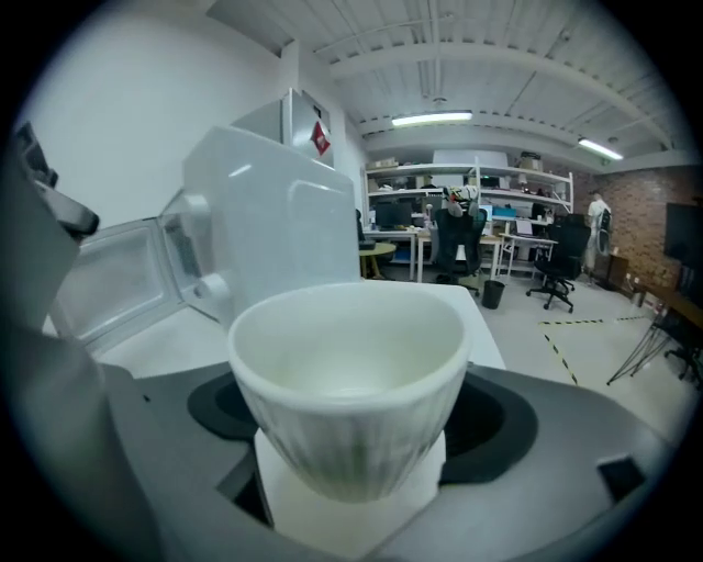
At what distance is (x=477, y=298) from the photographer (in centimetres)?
181.9

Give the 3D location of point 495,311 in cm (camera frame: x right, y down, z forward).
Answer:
(163.7, 34.7, 154.4)

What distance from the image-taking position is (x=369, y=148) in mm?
3008

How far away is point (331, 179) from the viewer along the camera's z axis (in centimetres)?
28.6

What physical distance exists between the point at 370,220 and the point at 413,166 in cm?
119.6

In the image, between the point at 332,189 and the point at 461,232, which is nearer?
the point at 332,189

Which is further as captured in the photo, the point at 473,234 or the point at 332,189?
the point at 473,234

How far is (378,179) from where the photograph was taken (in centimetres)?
312.2

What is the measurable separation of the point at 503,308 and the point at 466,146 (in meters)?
3.106

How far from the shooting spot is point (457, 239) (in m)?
1.490

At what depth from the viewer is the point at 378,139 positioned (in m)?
2.857

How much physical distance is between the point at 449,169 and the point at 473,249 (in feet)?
5.954

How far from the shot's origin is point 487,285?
5.159ft

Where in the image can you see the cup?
[348, 384]

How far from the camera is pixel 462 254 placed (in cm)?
152.6

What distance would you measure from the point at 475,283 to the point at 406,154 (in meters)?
3.104

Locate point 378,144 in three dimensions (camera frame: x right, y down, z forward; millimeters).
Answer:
(554, -2850, 2905)
